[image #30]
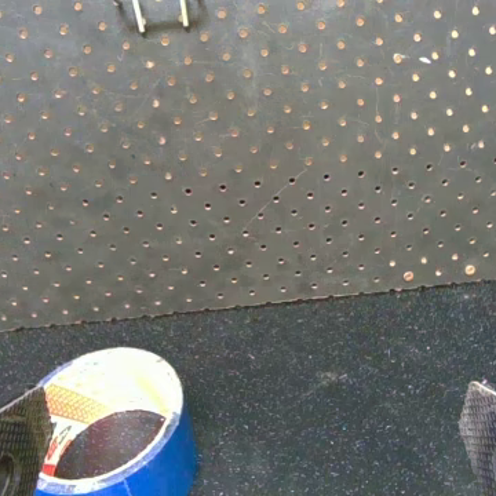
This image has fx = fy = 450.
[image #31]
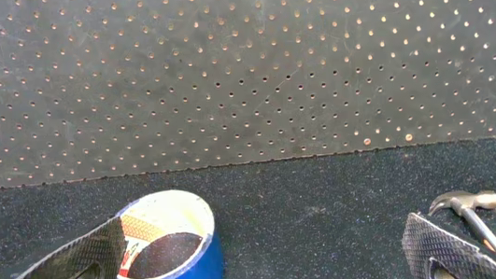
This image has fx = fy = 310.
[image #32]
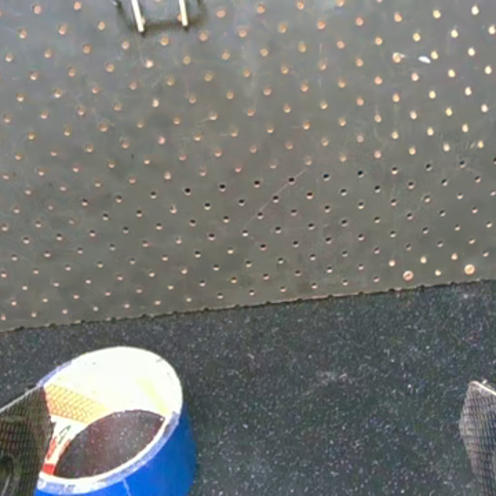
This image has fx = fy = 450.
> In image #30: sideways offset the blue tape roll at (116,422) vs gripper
Left by 9.2 cm.
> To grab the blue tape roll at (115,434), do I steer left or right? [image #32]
Left.
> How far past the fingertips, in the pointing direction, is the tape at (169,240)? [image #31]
~12.6 cm.
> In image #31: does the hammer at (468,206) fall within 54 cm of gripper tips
Yes.
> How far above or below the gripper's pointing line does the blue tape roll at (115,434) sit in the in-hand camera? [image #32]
Down by 15.7 cm.
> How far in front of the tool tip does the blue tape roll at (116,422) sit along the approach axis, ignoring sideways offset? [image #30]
~12.6 cm.
